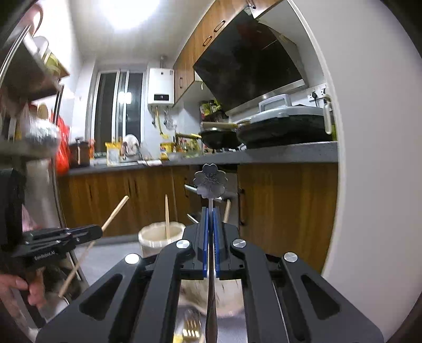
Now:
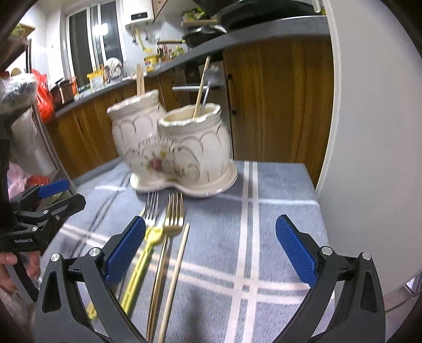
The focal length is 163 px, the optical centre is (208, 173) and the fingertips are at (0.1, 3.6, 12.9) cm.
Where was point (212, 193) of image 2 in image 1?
[224, 313]
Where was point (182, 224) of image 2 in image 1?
[199, 336]
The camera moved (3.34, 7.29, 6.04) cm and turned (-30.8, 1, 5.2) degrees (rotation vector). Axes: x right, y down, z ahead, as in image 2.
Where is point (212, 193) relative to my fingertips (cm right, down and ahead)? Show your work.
Same point in image 1: (224, 313)
Lens distortion: too large to triangulate
Depth by eye ≈ 21.2 cm
Right of the camera = (x - centre x) * depth / focal length = (212 - 208) * 21.2 / 163 = 0.5 cm
Down from the camera = (y - centre y) * depth / focal length = (193 - 173) * 21.2 / 163 = 2.6 cm
Offset = (right, down, depth) - fingertips = (0.5, 2.6, 21.2) - (0.1, 3.6, 12.9) = (0.4, -1.0, 8.3) cm
Between the fingers? no
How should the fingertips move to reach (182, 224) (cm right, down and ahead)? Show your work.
Same point in image 1: (199, 336)
Lens distortion: too large to triangulate
Depth by eye ≈ 20.2 cm
Right of the camera ≈ -3.4 cm
Down from the camera ≈ 6.6 cm
Offset = (right, down, depth) - fingertips = (-3.4, 6.6, 20.2) - (0.1, 3.6, 12.9) = (-3.5, 3.0, 7.3) cm
Between the fingers? no
